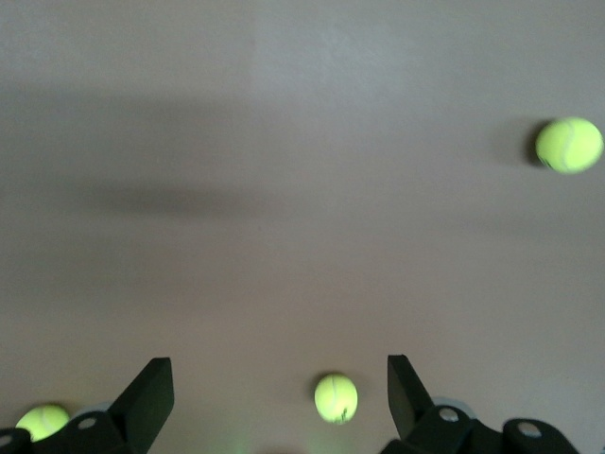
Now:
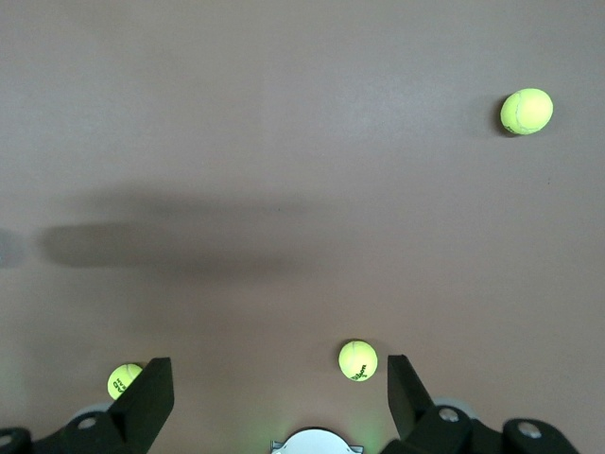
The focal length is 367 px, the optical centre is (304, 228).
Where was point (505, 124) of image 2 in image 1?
[541, 154]
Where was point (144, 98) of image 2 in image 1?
[63, 56]
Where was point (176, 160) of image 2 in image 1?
[116, 153]
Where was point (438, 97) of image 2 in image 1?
[471, 110]
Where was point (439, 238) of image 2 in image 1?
[441, 270]
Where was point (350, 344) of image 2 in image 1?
[329, 379]
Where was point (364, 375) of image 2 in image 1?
[345, 419]
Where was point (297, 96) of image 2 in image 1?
[298, 85]
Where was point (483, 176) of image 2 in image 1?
[500, 206]
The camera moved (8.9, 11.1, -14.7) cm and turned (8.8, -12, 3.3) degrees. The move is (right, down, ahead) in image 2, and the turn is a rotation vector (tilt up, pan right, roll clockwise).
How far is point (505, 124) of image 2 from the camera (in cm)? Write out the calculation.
Match in image 1: (541, 154)
Lens distortion: small
With the camera's turn undone = (541, 154) rotated by (-8.8, 12, -3.3) degrees = (657, 186)
Disparity in x = 657 - 505 = 152 px
Pixels from centre = 657 - 304 = 353 px
Depth = (focal length × move right - pixels from centre × move ahead) / disparity = (367 × 8.9 - 353 × (-14.7)) / 152 = (3266.3 - (-5189.1)) / 152 = 8455.4 / 152 = 55.6 cm
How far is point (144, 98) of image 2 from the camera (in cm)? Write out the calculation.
Match in image 1: (63, 56)
Lens distortion: small
With the camera's turn undone = (63, 56) rotated by (-8.8, 12, -3.3) degrees = (164, 144)
Disparity in y = 144 - 98 = 46 px
Pixels from centre = 144 - 228 = -84 px
Depth = (focal length × move down - pixels from centre × move ahead) / disparity = (367 × 11.1 - (-84) × (-14.7)) / 46 = (4073.7 - 1234.8) / 46 = 2838.9 / 46 = 61.7 cm
